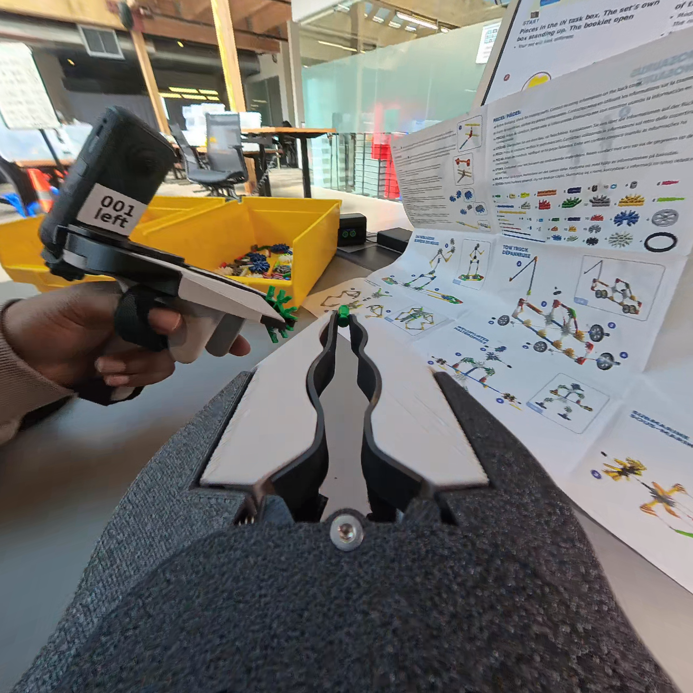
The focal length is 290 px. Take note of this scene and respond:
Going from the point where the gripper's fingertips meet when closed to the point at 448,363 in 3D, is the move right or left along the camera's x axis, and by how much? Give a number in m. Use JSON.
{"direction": "right", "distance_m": 0.113}

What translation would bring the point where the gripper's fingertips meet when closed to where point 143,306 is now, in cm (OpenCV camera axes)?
(-12.1, -0.9, 2.1)

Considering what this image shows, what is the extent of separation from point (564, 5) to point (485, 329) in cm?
33.8

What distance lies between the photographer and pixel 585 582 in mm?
49

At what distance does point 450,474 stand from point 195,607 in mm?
52

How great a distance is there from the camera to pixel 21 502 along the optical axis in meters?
0.20

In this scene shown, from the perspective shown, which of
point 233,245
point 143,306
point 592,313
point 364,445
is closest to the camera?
point 364,445

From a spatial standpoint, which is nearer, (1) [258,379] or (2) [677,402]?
(1) [258,379]

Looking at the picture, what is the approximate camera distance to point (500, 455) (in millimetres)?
70

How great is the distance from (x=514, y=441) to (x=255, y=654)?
6.7 cm

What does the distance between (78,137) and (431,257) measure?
2776 millimetres

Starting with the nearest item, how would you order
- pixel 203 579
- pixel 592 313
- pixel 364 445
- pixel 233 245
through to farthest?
pixel 203 579 < pixel 364 445 < pixel 592 313 < pixel 233 245

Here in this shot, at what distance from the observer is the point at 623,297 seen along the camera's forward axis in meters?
0.27

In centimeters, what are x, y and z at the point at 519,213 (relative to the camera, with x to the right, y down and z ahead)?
(19.6, -15.0, 32.9)

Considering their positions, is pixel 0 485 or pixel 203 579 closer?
pixel 203 579

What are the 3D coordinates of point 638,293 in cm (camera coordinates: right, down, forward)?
(26.3, -4.8, 26.2)

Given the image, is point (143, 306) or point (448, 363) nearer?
point (143, 306)

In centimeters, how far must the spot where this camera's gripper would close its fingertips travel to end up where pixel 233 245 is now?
50.5

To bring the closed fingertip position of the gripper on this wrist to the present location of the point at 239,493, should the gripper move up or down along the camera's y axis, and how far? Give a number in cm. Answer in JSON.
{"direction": "down", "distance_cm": 4.6}

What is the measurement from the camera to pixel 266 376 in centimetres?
9.4

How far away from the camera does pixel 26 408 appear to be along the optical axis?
0.19 m

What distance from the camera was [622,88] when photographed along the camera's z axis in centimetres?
22.3

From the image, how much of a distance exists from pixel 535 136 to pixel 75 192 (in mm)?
388

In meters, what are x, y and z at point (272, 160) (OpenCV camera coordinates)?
(-0.984, -2.474, 3.858)

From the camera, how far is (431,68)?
353.8 cm

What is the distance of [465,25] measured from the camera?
341.5cm

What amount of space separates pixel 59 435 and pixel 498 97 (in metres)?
0.58
